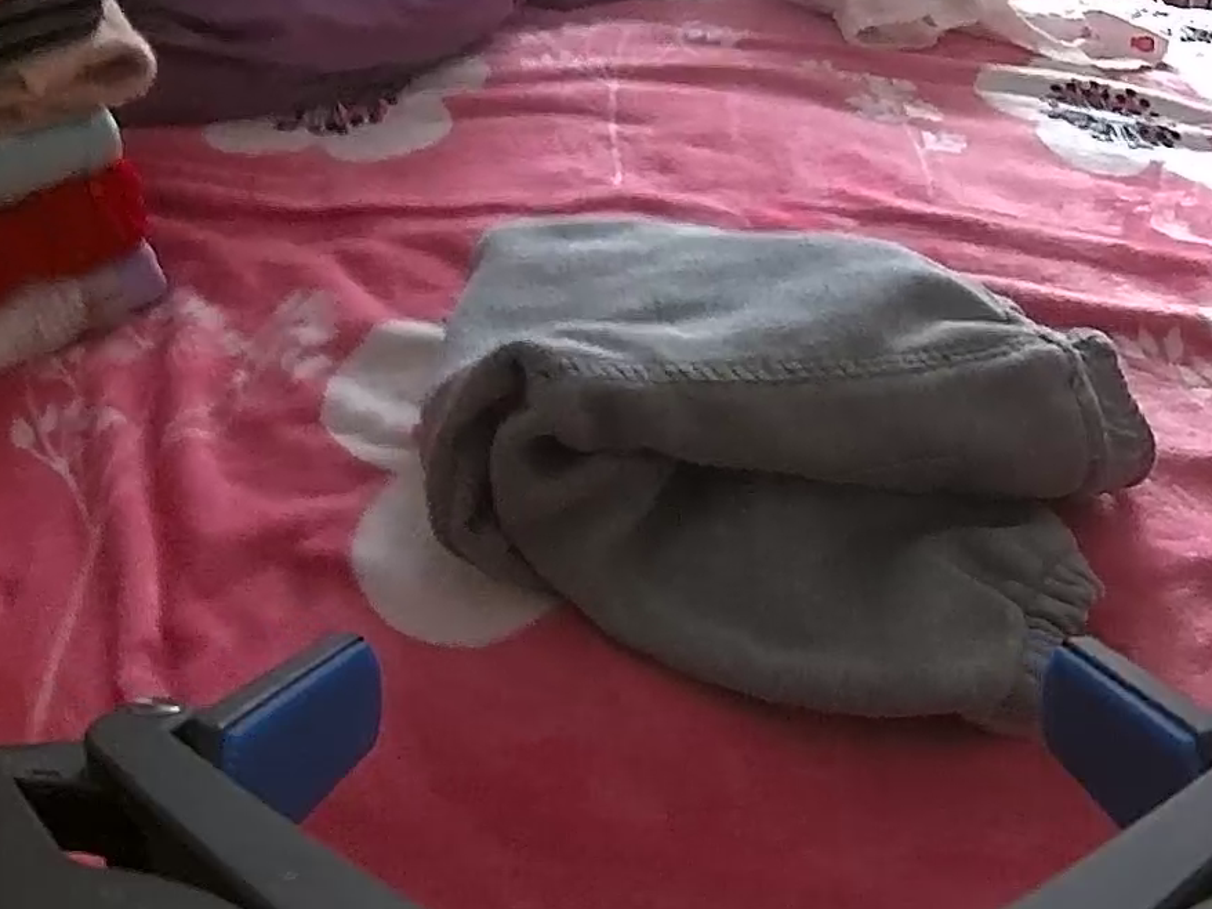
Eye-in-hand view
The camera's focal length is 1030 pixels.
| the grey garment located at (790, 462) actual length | 269 mm |
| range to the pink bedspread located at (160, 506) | 373 mm |
